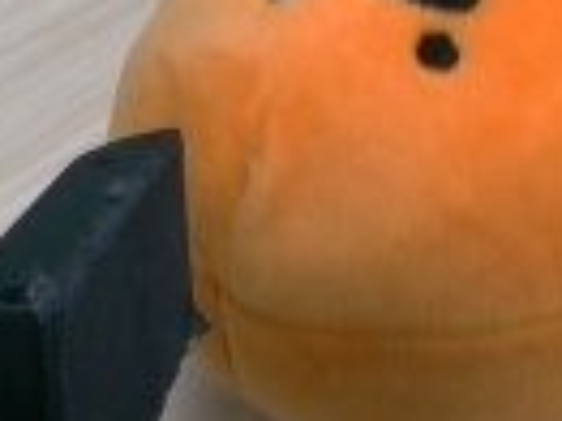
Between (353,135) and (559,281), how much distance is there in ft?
0.11

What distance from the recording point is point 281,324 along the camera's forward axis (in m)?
0.13

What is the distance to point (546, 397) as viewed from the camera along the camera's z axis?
0.14 meters

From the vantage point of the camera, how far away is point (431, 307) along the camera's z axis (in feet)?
0.41

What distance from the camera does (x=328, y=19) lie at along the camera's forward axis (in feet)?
0.42

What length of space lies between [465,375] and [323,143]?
38 mm

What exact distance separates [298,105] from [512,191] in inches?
1.23

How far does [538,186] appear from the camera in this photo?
4.85 inches

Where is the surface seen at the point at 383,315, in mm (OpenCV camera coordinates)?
(14, 14, 127)

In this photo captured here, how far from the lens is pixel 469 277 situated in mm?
124

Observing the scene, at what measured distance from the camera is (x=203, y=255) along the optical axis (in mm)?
128

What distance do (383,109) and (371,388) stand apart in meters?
0.04

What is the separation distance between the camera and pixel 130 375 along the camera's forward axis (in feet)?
0.27

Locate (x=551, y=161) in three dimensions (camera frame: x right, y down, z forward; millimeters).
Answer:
(37, -7, 123)

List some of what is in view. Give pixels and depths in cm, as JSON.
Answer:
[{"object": "plush", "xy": [478, 148], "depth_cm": 12.3}]
